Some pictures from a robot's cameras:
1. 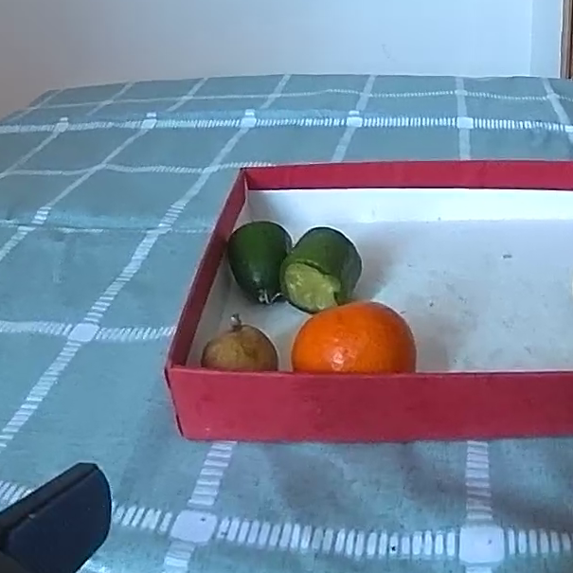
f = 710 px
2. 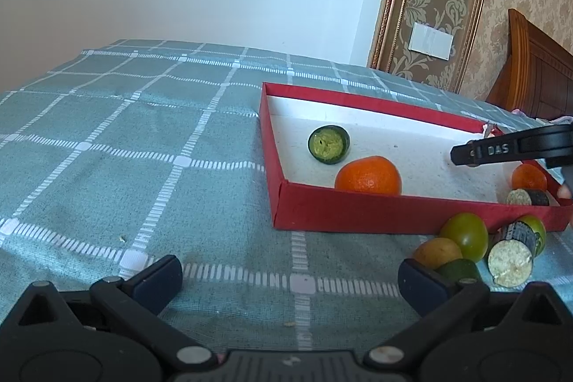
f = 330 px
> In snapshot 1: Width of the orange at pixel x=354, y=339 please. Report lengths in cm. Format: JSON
{"estimate_cm": 2.6}
